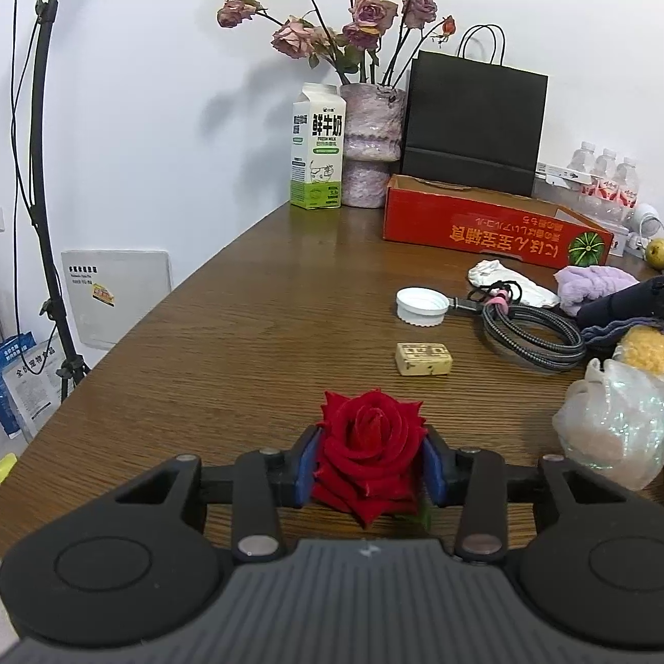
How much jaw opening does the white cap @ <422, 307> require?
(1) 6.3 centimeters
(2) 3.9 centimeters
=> 2
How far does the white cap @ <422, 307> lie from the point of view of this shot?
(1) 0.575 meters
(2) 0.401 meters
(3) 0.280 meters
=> 3
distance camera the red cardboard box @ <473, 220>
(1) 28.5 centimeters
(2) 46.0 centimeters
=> 2
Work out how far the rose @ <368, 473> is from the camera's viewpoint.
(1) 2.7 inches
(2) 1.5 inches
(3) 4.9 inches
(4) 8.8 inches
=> 3
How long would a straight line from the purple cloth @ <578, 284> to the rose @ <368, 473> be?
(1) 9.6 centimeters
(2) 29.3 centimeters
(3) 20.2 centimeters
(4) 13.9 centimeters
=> 2
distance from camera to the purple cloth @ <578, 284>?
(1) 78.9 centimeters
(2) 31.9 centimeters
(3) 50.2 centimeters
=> 2
